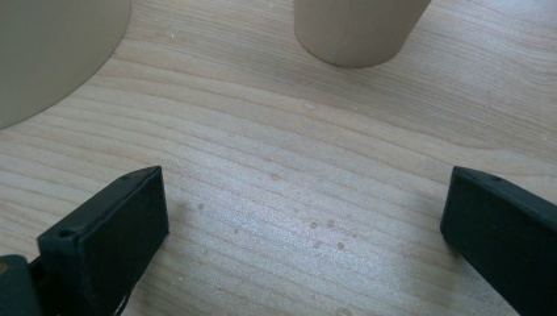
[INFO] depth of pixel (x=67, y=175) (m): 0.106
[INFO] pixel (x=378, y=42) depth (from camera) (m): 0.115
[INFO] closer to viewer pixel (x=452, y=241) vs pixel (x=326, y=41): pixel (x=452, y=241)
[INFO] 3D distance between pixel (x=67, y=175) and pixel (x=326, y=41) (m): 0.115
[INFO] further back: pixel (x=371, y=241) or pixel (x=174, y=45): pixel (x=174, y=45)
